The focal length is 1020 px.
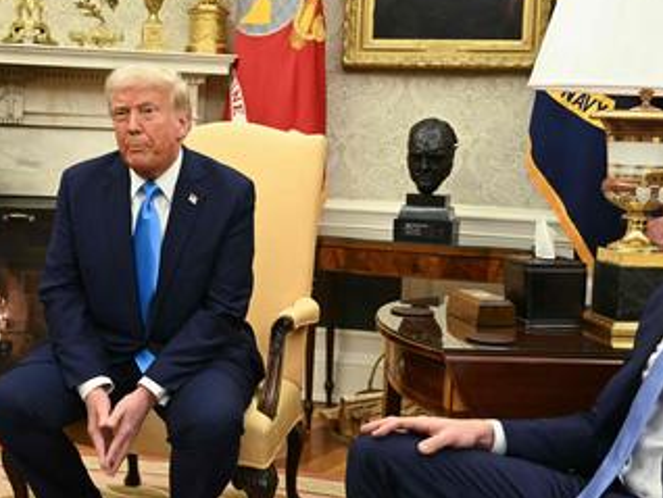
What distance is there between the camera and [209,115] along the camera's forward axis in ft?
17.3

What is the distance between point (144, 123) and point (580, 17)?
4.31ft

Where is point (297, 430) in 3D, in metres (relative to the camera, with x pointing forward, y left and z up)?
(3.47, 0.12, -0.61)

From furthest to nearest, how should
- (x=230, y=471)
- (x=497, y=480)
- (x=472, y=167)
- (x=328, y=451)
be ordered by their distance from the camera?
(x=472, y=167), (x=328, y=451), (x=230, y=471), (x=497, y=480)

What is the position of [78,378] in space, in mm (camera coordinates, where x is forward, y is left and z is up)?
(2889, 719, -366)

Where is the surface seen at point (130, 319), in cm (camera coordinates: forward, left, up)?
(306, 60, -21)

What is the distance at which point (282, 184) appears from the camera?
3480 millimetres

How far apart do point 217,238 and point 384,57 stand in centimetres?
232

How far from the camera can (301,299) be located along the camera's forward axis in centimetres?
338

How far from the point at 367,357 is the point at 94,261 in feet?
8.16

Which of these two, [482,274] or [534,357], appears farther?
[482,274]

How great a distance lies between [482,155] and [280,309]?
2.07 m

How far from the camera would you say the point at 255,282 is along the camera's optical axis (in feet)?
11.4

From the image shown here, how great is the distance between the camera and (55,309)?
10.1 feet

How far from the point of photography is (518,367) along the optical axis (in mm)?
2367

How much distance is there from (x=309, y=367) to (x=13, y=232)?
1.72m

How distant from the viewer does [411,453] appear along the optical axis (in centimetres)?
205

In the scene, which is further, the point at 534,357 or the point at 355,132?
the point at 355,132

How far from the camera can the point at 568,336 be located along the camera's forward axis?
2.59m

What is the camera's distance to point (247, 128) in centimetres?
357

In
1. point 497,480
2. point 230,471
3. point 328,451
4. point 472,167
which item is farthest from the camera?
point 472,167

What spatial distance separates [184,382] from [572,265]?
3.71ft

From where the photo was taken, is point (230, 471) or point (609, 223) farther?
point (609, 223)
